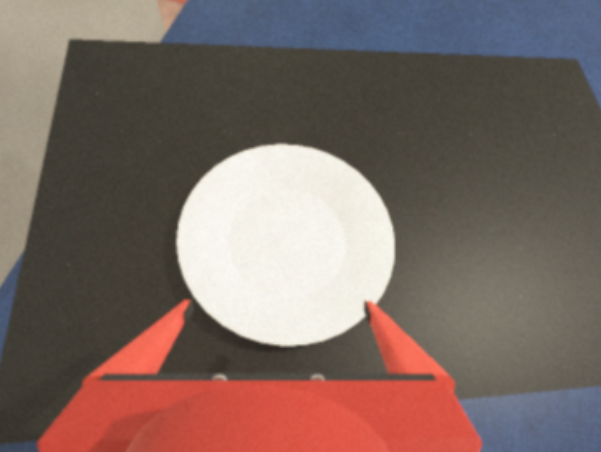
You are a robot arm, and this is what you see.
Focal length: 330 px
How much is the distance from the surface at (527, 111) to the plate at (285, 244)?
About 33.9cm.

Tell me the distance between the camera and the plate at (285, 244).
About 30.2cm.

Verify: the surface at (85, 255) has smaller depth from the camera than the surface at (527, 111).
Yes.

